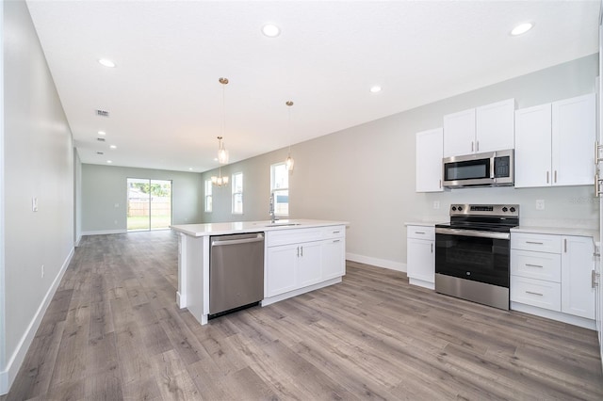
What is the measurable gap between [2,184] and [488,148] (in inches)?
174

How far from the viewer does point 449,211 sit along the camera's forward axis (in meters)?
3.65

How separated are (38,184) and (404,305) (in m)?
3.99

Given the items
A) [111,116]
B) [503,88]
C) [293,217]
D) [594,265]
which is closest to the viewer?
[594,265]

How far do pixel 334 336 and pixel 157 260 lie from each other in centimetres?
432

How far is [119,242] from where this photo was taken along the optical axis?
7.48 metres

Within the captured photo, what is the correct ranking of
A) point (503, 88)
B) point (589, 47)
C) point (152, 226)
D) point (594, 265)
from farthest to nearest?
point (152, 226)
point (503, 88)
point (589, 47)
point (594, 265)

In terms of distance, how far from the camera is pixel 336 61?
9.13 ft

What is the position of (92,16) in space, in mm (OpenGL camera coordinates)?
(-1747, 1542, -2127)

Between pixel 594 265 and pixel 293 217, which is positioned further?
pixel 293 217

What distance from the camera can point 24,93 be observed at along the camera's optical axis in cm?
203

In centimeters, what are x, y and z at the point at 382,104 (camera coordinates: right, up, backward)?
(126, 150, -399)

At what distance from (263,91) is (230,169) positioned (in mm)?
6376

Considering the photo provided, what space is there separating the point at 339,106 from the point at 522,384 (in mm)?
3724

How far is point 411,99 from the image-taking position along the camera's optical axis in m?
3.78

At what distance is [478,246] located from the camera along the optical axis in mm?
2908

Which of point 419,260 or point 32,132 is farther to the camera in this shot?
point 419,260

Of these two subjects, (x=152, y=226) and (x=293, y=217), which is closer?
(x=293, y=217)

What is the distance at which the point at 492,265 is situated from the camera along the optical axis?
2822mm

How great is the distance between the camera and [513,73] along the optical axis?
306 cm

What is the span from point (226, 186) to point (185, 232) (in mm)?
7532

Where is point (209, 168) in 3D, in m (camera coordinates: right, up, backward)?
(-3.88, 1.33, -10.74)

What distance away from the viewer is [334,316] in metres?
2.62
